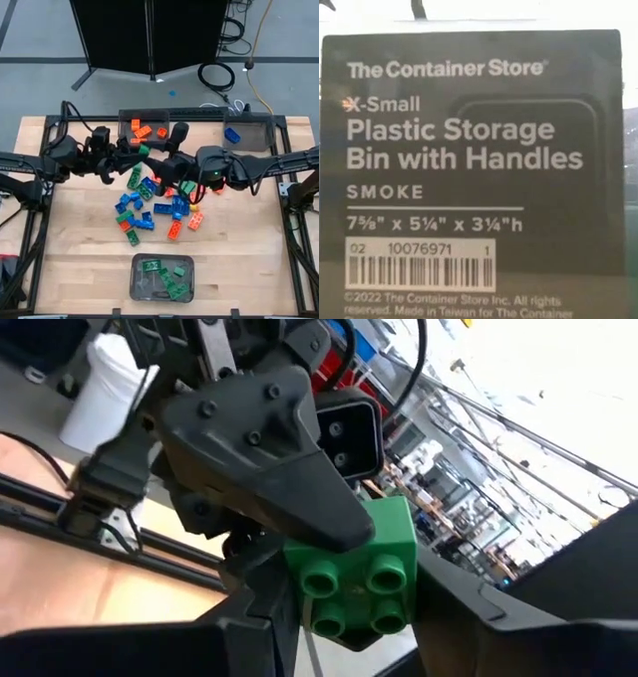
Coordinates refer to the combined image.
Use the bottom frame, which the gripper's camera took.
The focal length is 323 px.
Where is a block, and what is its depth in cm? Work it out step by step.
Pixel: (355, 572)
Endpoints: (301, 593), (415, 560)
Size in pixels = √((415 − 301)² + (593 − 560)²) = 119 px
Actual size ≈ 3.0 cm
Distance = focal length × actual size / size in pixels = 323 × 3.0 / 119 = 8.1 cm
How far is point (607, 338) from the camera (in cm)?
299.3
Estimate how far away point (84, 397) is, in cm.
172.0
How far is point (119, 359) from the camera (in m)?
1.690
